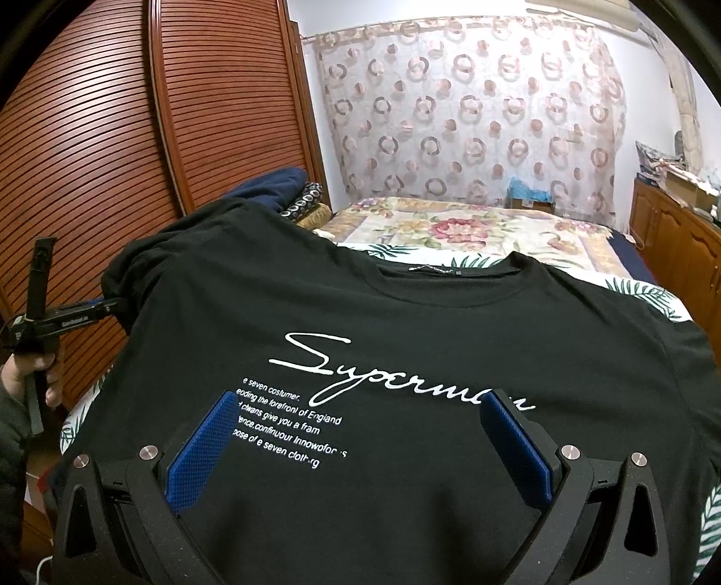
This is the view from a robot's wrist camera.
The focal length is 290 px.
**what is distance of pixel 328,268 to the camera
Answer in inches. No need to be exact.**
Its depth is about 13 inches.

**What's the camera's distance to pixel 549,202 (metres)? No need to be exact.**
I'd say 1.49 metres.

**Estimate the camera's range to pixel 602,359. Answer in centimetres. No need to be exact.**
17 centimetres.

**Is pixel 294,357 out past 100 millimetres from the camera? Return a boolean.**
True

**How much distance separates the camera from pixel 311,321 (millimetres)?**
249 millimetres from the camera.

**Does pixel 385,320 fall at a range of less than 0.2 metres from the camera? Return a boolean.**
False

